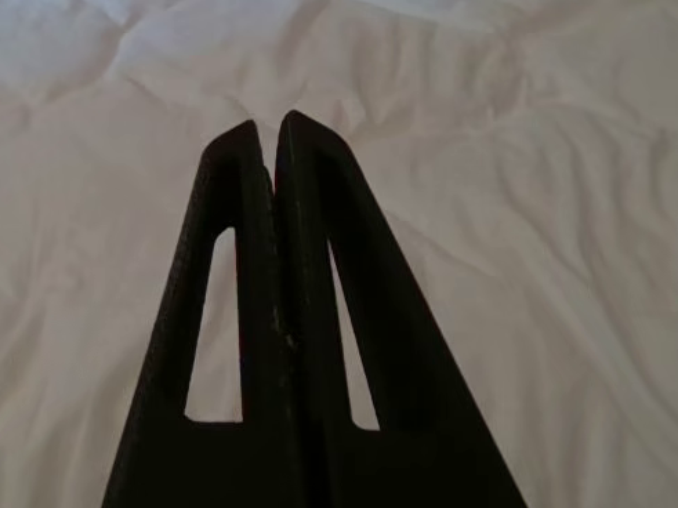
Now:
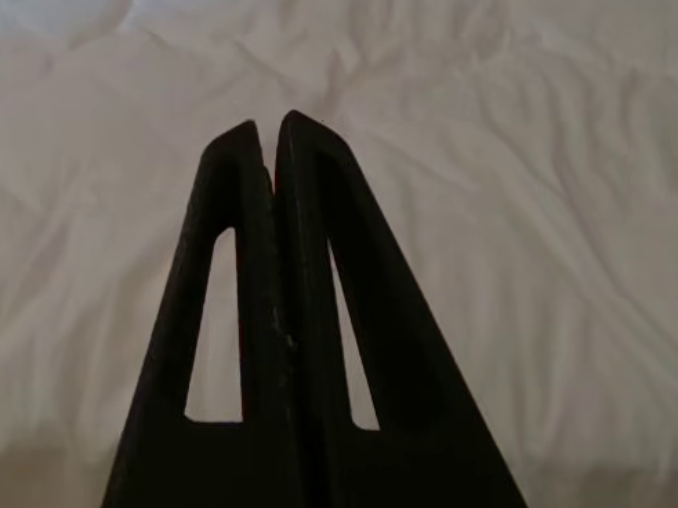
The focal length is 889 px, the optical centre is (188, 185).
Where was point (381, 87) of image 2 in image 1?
[388, 149]
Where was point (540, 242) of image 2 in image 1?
[566, 337]
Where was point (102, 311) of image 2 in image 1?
[79, 420]
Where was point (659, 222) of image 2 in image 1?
out of view
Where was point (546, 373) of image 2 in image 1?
[575, 495]
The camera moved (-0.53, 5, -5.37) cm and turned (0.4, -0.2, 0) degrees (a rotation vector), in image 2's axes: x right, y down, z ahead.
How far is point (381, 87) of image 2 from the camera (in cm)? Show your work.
In image 1: (388, 149)
Lens distortion: small
With the camera's turn undone = (388, 149) rotated by (-0.4, 0.2, 0) degrees = (391, 155)
Disparity in y = 155 - 87 = 68 px
Pixels from centre = 155 - 185 = -30 px
Depth = (focal length · move down - pixels from centre · move ahead) / disparity = (889 · 5 - (-30) · (-5.37)) / 68 = (4445 - 161.1) / 68 = 4283.9 / 68 = 63.0 cm
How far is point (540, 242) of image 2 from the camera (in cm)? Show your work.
In image 1: (566, 337)
Lens distortion: small
With the camera's turn undone = (566, 337) rotated by (-0.4, 0.2, 0) degrees = (570, 344)
Disparity in y = 344 - 242 = 102 px
Pixels from centre = 344 - 185 = 159 px
Depth = (focal length · move down - pixels from centre · move ahead) / disparity = (889 · 5 - 159 · (-5.37)) / 102 = (4445 - (-853.83)) / 102 = 5298.83 / 102 = 51.9 cm
